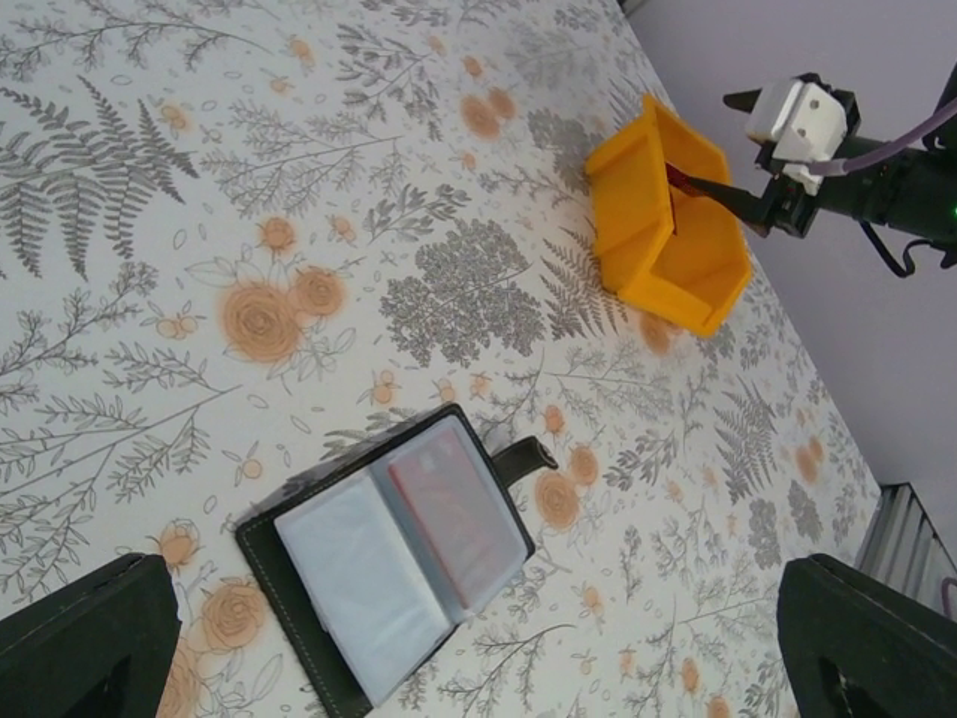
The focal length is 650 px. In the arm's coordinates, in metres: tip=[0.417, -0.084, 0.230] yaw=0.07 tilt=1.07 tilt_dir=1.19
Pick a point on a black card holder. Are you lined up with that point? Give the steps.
Black card holder: pixel (338, 688)
Where the gripper would land, going straight down: (132, 652)
Gap right in the picture ≈ 0.088 m
Gap up in the picture ≈ -0.013 m
Picture right, in the arm's axes = (cos(yaw), sin(yaw)) = (cos(0.07), sin(0.07)) = (0.998, 0.070)
Picture up, in the arm's axes = (-sin(yaw), cos(yaw)) = (-0.070, 0.998)
Move = gap right * picture right + gap up * picture up = 0.088 * (0.998, 0.070) + (-0.013) * (-0.070, 0.998) = (0.089, -0.007) m
Goal = tip + move = (0.417, -0.084) + (0.089, -0.007) = (0.506, -0.091) m
Distance to move = sqrt(0.089^2 + (-0.007)^2) = 0.089 m
Lined up (within 0.02 m)? 0.089 >= 0.02, so no
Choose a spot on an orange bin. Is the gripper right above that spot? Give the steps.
Orange bin: pixel (663, 225)
Where the gripper would land, going straight down: (132, 652)
Gap right in the picture ≈ 0.298 m
Gap up in the picture ≈ 0.304 m
Picture right, in the arm's axes = (cos(yaw), sin(yaw)) = (cos(0.07), sin(0.07)) = (0.998, 0.070)
Picture up, in the arm's axes = (-sin(yaw), cos(yaw)) = (-0.070, 0.998)
Move = gap right * picture right + gap up * picture up = 0.298 * (0.998, 0.070) + 0.304 * (-0.070, 0.998) = (0.276, 0.324) m
Goal = tip + move = (0.417, -0.084) + (0.276, 0.324) = (0.693, 0.240) m
Distance to move = sqrt(0.276^2 + 0.324^2) = 0.426 m
Lined up (within 0.02 m)? 0.426 >= 0.02, so no
